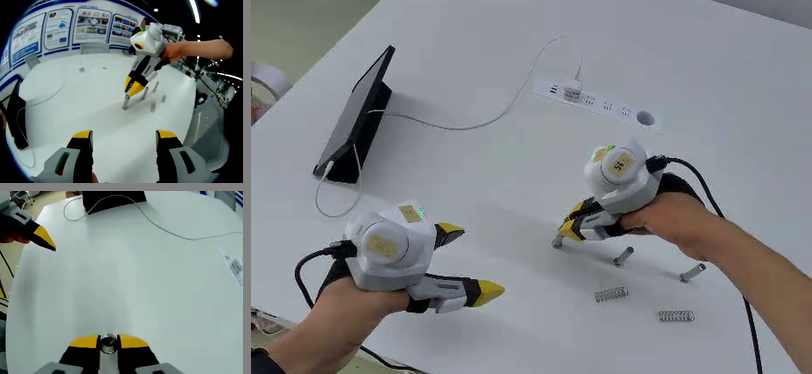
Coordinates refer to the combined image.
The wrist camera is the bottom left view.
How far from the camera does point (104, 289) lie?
0.713ft

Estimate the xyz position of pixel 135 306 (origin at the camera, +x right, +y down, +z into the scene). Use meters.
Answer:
(0.023, 0.040, 0.202)

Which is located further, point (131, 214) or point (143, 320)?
point (131, 214)

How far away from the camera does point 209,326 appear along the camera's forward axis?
6.97 inches

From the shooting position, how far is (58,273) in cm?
23.5

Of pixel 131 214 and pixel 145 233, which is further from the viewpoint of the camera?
pixel 131 214

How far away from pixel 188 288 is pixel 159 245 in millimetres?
118

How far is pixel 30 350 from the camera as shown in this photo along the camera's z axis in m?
0.15

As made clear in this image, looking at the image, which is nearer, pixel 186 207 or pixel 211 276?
pixel 211 276

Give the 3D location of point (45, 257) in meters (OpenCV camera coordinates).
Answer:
(-0.188, -0.061, 0.259)

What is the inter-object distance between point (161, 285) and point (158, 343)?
104 millimetres

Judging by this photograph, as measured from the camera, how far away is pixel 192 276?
0.747 feet

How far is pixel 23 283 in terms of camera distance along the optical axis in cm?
22.3

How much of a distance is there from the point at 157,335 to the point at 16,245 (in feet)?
7.72

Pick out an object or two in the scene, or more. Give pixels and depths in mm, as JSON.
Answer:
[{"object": "laptop", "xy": [112, 191], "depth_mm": 311}]

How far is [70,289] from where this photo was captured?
21.7cm

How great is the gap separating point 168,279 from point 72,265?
0.20 metres

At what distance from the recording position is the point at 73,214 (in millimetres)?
351
